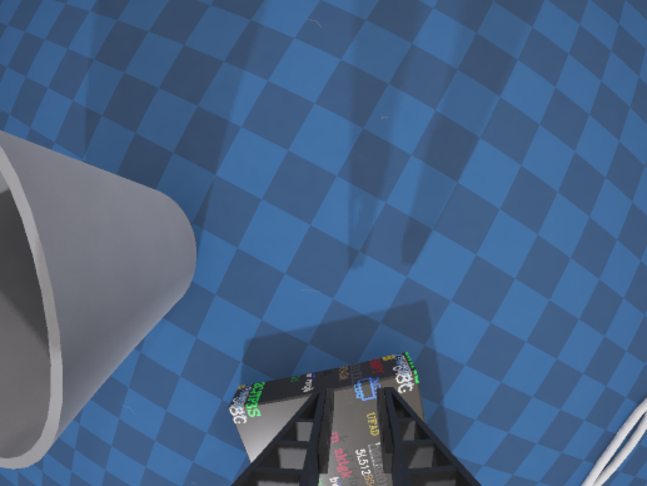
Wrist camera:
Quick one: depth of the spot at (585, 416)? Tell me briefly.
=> It's 16.4cm away.
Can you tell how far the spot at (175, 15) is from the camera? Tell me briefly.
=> Around 15.2cm.
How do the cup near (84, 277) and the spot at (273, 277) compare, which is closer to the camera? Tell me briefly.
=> The closer one is the cup near (84, 277).
